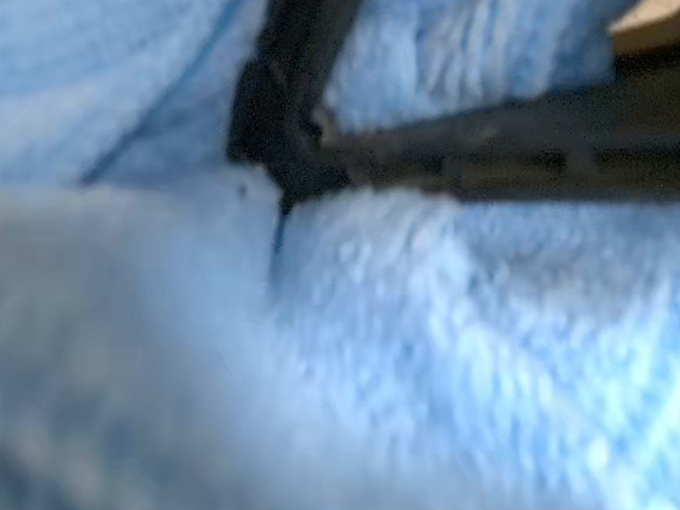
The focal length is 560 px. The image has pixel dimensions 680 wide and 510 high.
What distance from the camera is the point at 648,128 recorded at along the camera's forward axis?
5.0 centimetres

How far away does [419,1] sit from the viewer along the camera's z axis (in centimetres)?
6.4

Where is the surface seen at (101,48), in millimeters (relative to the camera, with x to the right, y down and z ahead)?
(-25, -21, 65)

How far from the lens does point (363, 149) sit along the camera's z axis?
6.9 cm

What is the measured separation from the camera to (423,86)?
6.6 centimetres

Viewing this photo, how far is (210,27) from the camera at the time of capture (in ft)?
0.210

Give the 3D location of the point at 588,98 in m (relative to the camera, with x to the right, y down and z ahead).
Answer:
(0.026, -0.015, 0.056)

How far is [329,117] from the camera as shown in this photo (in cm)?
7.2

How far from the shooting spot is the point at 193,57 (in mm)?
64

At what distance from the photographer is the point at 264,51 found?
0.069 meters

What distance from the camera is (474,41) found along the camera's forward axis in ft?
0.199
